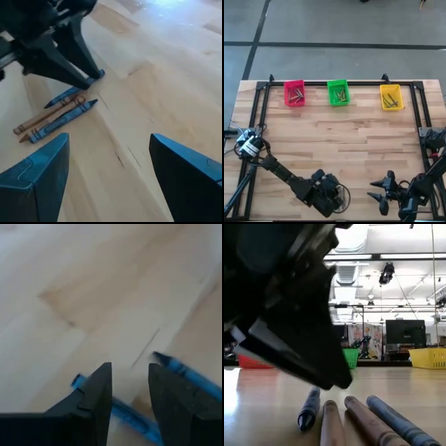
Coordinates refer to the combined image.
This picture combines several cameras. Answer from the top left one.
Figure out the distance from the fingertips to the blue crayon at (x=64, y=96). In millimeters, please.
Around 161mm.
